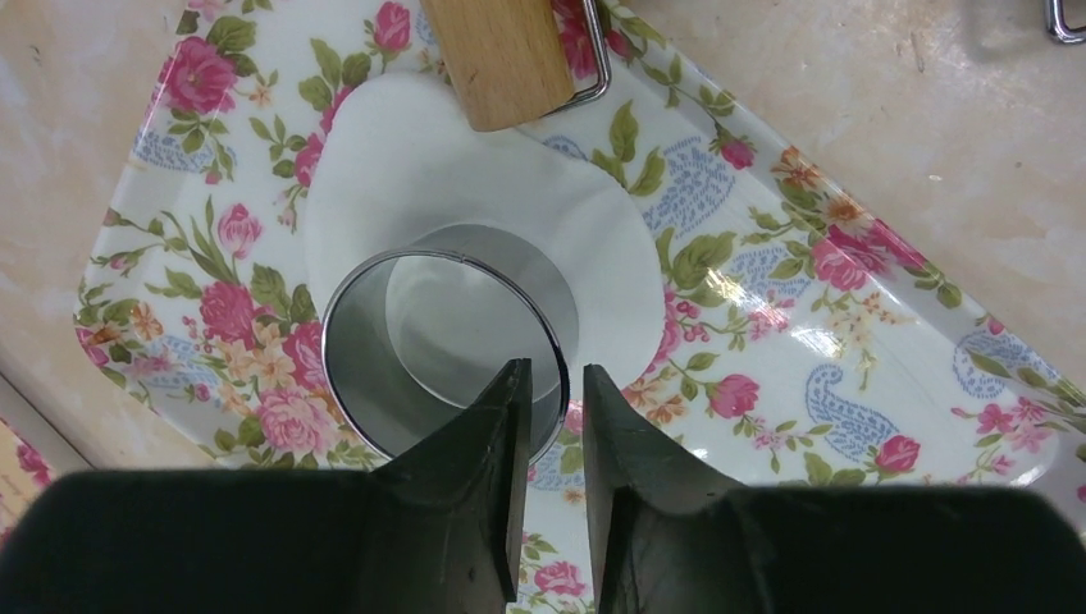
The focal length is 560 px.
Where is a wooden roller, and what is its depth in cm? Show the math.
Pixel: (496, 35)
Endpoints: (449, 69), (558, 35)
Apparent size = √((558 − 449)² + (69 − 35)²) = 114 px
Actual size ≈ 2.8 cm
Distance from the camera = focal length × actual size / apparent size = 560 × 2.8 / 114 = 13.8 cm
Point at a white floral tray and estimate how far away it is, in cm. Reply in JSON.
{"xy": [839, 376], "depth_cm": 16.9}
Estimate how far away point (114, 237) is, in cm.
19.3
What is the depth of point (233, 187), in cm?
19.2
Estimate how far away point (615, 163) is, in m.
0.164
